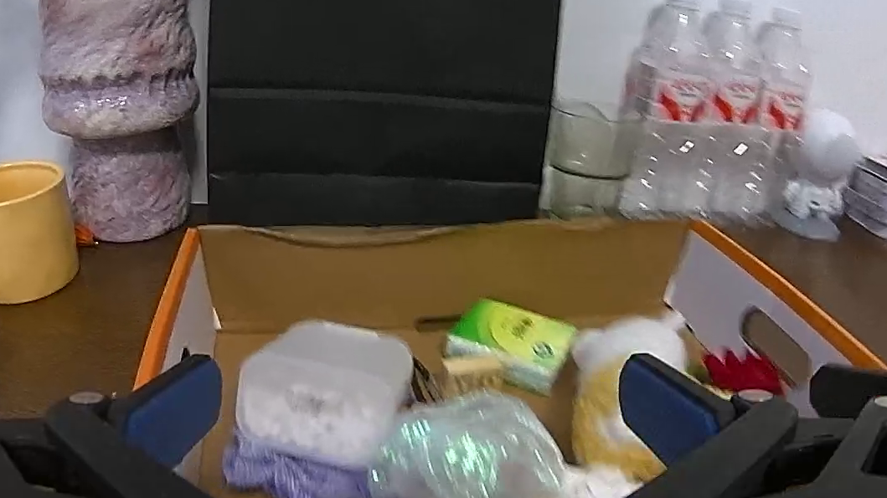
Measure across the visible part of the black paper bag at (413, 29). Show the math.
True size ≈ 24.9 cm
Edge pixels: (208, 17), (559, 38)
Size in pixels = sqrt((559 - 208)^2 + (38 - 17)^2) = 352 px
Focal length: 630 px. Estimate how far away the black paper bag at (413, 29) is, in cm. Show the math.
Depth = focal length * true size / size in pixels = 630 * 24.9 / 352 = 44.6 cm
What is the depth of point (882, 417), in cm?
7.5
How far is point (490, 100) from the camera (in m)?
0.445
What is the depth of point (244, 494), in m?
0.246
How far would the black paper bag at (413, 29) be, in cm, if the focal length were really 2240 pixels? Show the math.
Depth = focal length * true size / size in pixels = 2240 * 24.9 / 352 = 158.5 cm
